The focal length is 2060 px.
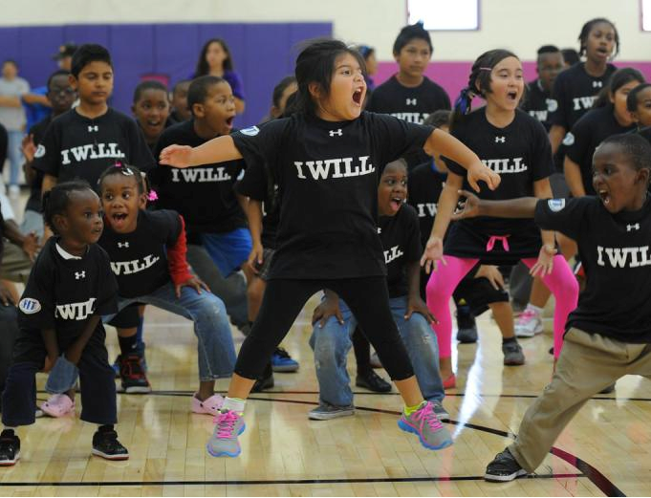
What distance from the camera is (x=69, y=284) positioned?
8273 mm

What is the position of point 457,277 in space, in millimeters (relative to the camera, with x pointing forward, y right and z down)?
(10648, 682, 148)

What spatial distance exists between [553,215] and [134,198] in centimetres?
273

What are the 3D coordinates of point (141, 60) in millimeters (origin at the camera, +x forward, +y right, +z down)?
(31422, -2800, -2873)

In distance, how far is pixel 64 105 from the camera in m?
14.5

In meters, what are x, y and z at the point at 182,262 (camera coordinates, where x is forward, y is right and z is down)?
(10.11, -0.70, 0.07)

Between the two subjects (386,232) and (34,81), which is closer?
(386,232)

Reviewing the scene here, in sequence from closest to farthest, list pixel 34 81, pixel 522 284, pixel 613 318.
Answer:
pixel 613 318 < pixel 522 284 < pixel 34 81

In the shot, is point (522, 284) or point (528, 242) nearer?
point (528, 242)

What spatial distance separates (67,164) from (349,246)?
3531mm

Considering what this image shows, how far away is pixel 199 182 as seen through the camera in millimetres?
11609

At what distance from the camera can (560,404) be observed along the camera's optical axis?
24.2 ft

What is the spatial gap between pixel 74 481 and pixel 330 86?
1793 millimetres

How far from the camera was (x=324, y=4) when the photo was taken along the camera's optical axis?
31.9 metres

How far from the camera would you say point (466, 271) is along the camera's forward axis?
424 inches

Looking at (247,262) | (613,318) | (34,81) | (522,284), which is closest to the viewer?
(613,318)

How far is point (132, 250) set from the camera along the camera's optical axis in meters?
9.95

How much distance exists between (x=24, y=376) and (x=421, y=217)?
13.1ft

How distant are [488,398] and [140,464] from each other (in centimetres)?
261

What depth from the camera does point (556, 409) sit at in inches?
291

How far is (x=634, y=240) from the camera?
24.4ft

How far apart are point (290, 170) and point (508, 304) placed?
4.23m

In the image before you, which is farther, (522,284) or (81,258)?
(522,284)
